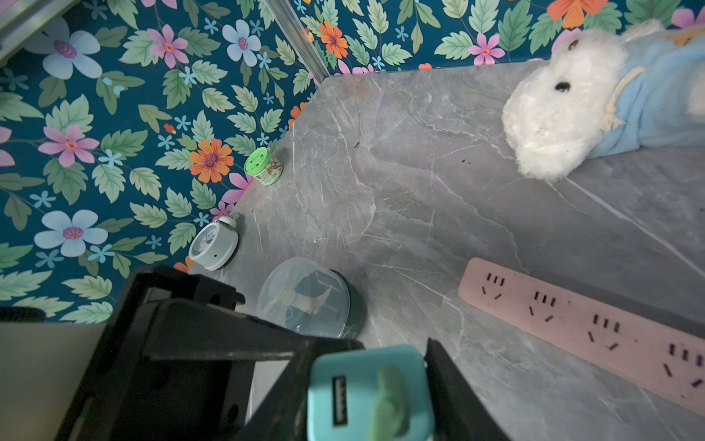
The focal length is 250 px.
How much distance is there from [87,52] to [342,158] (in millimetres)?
466

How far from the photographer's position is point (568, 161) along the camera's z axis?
23.9cm

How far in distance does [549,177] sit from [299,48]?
0.663 meters

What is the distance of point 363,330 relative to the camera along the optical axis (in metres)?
0.313

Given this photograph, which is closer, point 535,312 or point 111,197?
point 535,312

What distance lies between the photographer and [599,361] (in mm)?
190

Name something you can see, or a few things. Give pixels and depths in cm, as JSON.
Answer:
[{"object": "pink power strip", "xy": [591, 324], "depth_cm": 20.0}, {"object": "cordless meat grinder", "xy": [308, 301], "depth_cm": 24.2}, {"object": "teal charger block", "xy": [343, 390], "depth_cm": 7.2}]

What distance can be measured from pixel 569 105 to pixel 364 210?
0.274 meters

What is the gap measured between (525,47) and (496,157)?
0.199 m

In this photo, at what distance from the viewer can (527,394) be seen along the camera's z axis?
8.60 inches

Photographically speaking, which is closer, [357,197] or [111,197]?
[357,197]

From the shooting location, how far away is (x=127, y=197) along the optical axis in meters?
0.519

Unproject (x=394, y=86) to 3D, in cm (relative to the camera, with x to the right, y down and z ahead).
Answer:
(6.7, -25.7, 53.1)

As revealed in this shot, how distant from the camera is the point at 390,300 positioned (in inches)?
12.43

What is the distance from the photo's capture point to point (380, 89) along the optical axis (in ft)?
1.804

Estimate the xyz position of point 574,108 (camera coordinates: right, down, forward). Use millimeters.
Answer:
(196, -91, 230)

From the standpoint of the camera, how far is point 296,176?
54.2 centimetres

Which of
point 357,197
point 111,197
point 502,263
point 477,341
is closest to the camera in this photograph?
point 477,341
